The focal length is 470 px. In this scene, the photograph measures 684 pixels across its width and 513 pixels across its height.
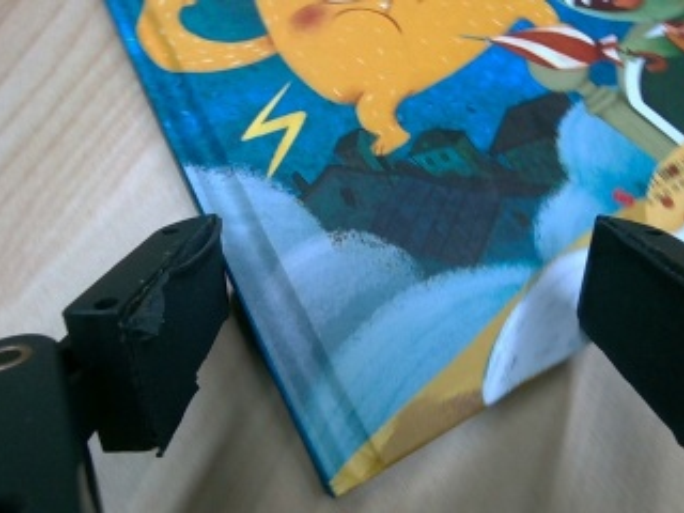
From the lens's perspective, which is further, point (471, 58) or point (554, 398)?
point (471, 58)

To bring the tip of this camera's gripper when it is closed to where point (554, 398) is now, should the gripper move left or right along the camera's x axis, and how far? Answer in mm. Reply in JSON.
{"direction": "right", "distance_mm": 30}

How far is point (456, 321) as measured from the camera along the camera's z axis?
97mm

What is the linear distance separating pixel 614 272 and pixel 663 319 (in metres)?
0.013

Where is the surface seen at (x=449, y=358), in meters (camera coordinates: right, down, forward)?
(0.022, 0.021, 0.094)

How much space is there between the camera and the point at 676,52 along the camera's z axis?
140mm

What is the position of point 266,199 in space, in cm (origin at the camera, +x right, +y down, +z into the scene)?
(-1.7, -1.3, 10.7)

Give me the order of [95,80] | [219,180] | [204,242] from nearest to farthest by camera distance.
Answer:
[204,242] → [219,180] → [95,80]

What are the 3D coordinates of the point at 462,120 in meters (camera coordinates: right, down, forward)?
(0.032, -0.036, 0.121)

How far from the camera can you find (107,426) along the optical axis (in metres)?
0.068

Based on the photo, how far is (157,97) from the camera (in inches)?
5.03

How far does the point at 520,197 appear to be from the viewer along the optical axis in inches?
4.33

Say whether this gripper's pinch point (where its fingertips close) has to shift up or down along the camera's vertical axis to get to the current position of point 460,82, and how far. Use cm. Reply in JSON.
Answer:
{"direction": "up", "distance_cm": 5.1}

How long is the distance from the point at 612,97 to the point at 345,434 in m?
0.119

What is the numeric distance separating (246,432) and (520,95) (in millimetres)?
111

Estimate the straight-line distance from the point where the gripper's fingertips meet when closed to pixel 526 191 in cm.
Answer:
3.4

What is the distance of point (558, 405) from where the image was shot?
10.0 cm

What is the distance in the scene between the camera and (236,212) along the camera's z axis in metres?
0.106

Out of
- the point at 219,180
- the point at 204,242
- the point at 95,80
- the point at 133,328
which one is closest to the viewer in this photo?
the point at 133,328

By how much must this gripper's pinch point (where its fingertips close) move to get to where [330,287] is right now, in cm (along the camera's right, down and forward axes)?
(-2.0, 0.5, -1.2)

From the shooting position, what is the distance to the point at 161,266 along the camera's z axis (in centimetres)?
7.4

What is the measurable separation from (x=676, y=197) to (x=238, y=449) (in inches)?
4.80

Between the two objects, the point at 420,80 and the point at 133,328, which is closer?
the point at 133,328

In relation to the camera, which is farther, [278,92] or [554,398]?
[278,92]

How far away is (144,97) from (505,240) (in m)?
0.102

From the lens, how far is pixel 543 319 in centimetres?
9.8

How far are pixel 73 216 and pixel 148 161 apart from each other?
2.2cm
